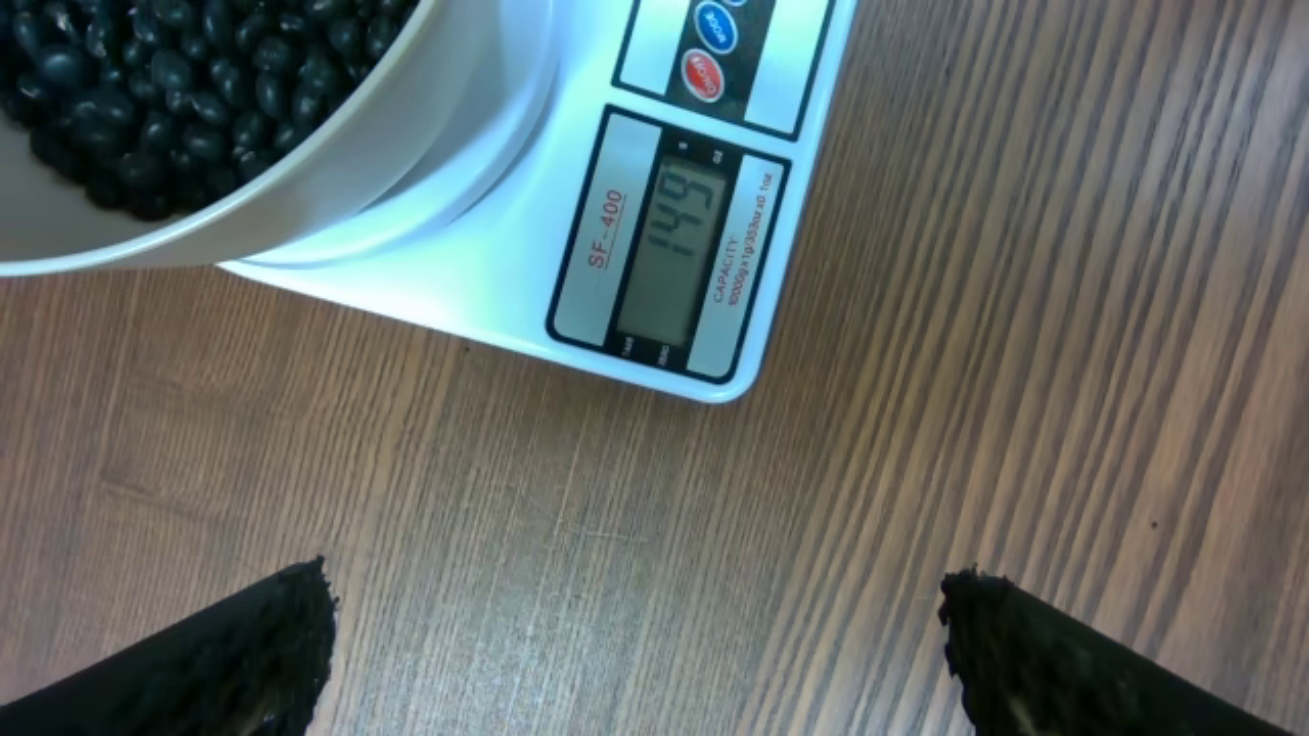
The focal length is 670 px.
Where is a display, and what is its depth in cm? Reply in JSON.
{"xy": [665, 285], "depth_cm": 18.8}
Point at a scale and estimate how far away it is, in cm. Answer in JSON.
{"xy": [579, 238], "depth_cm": 18.6}
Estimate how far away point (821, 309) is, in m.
0.205
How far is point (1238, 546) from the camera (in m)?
0.203
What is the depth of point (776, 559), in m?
0.206
